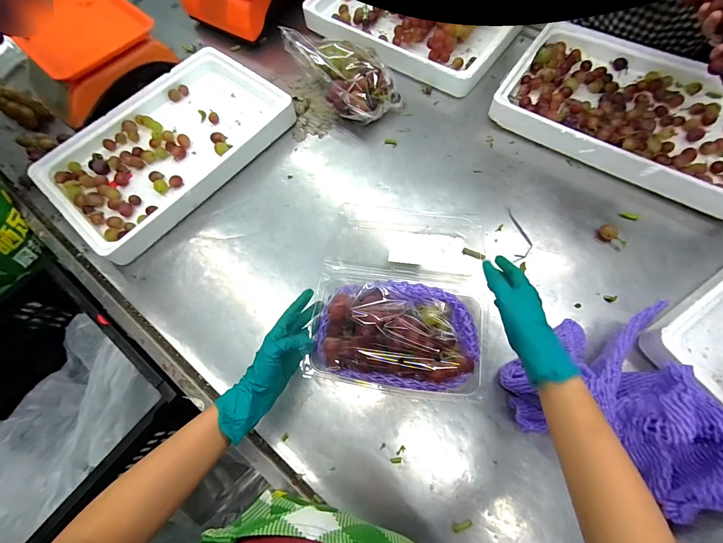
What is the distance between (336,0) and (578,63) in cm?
63.4

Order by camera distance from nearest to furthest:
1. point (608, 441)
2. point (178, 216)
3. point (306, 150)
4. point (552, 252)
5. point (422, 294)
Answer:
point (608, 441) → point (422, 294) → point (552, 252) → point (178, 216) → point (306, 150)

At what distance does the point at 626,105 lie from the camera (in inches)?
26.82

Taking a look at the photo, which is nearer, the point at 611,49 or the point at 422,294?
the point at 422,294

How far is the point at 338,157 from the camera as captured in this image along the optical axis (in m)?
0.695

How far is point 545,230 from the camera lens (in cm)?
59.5

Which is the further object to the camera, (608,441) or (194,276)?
(194,276)

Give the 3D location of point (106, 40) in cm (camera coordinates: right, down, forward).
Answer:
(-58.8, -53.2, 74.0)

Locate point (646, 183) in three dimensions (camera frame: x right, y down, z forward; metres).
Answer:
(0.537, -0.166, 0.603)

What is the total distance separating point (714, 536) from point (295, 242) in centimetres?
64.6

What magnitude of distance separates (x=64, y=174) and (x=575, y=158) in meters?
1.069

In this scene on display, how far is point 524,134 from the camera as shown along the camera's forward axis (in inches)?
26.46

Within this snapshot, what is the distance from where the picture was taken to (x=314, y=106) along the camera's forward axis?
29.80 inches

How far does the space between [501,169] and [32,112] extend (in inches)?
43.02

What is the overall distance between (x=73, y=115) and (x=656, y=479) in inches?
48.34

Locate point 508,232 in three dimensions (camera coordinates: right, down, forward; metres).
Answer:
(0.272, -0.072, 0.595)

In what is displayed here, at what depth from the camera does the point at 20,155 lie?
2.609 feet

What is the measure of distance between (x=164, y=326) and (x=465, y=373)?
0.505 m

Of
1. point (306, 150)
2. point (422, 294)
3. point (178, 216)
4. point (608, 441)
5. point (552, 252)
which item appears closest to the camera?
point (608, 441)

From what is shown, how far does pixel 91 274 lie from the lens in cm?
60.5

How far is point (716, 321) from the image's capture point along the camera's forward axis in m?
0.497

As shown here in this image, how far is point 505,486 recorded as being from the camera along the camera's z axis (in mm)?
450
